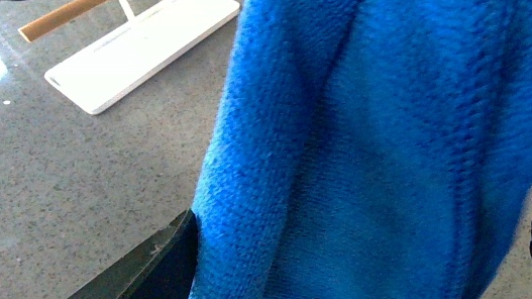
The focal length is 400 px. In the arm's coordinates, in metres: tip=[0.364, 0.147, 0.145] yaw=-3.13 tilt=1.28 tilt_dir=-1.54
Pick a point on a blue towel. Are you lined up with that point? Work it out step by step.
Blue towel: pixel (427, 34)
Going straight down, the gripper lands at: (354, 241)
Gap right in the picture ≈ 0.013 m
Gap up in the picture ≈ 0.010 m
Picture right, in the arm's axes = (cos(yaw), sin(yaw)) = (cos(-3.13), sin(-3.13)) = (-1.000, -0.012)
Picture up, in the arm's axes = (-sin(yaw), cos(yaw)) = (0.012, -1.000)
Move = gap right × picture right + gap up × picture up = 0.013 × (-1.000, -0.012) + 0.010 × (0.012, -1.000) = (-0.013, -0.010) m
New position = tip + move = (0.364, 0.147) + (-0.013, -0.010) = (0.351, 0.137) m
Length of the move = √((-0.013)² + (-0.010)²) = 0.016 m
Lined up (within 0.02 m)? 0.016 < 0.02, so yes
